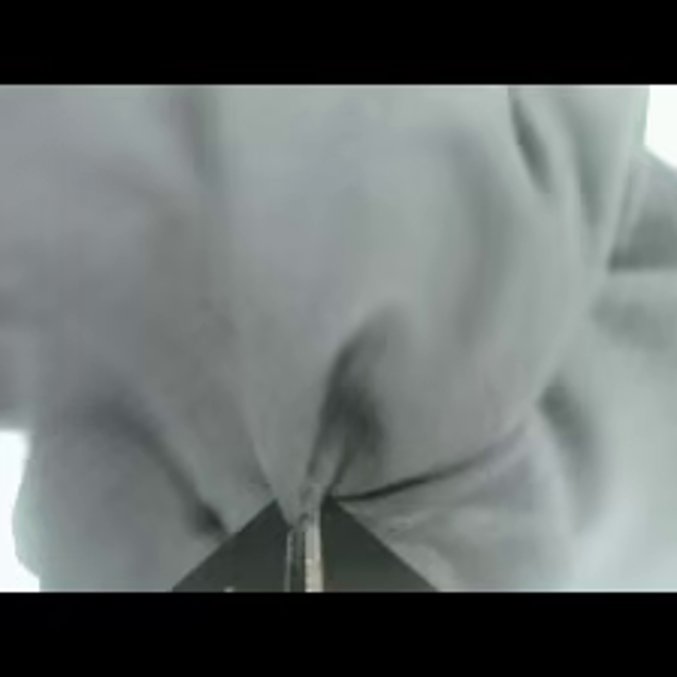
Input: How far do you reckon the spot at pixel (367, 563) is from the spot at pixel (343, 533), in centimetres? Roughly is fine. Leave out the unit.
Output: 2
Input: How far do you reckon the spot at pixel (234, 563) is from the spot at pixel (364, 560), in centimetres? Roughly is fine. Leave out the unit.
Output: 3
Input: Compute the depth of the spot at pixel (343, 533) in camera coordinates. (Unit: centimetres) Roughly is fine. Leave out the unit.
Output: 16
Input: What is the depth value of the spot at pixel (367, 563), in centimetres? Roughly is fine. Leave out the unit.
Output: 14
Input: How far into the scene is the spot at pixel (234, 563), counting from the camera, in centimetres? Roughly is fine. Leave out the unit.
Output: 14
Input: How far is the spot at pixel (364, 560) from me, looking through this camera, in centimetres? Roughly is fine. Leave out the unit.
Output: 14
